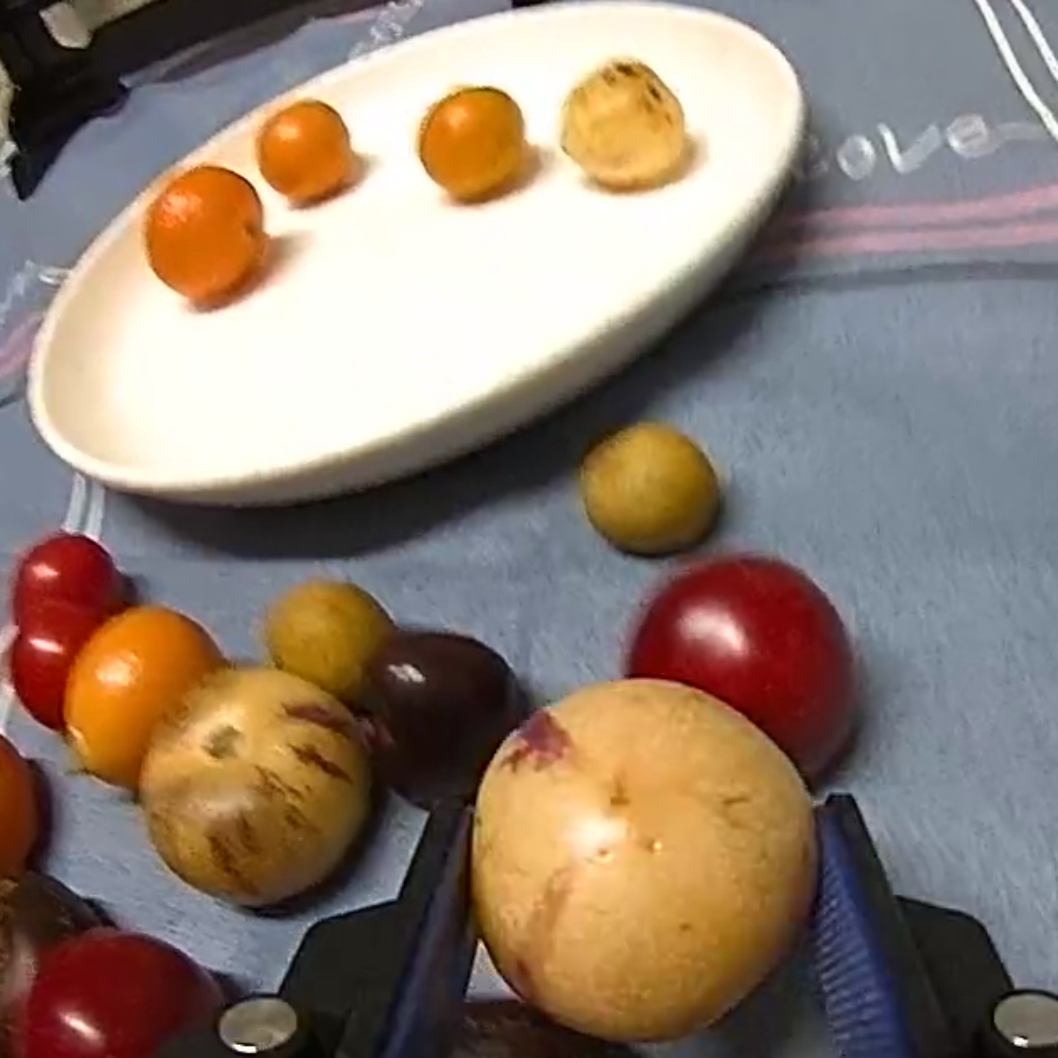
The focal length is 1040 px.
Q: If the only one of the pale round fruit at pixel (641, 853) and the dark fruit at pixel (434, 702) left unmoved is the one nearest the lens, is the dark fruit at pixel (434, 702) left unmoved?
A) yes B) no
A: B)
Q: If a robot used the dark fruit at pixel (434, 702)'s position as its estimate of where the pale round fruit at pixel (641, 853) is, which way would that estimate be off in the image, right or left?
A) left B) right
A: A)
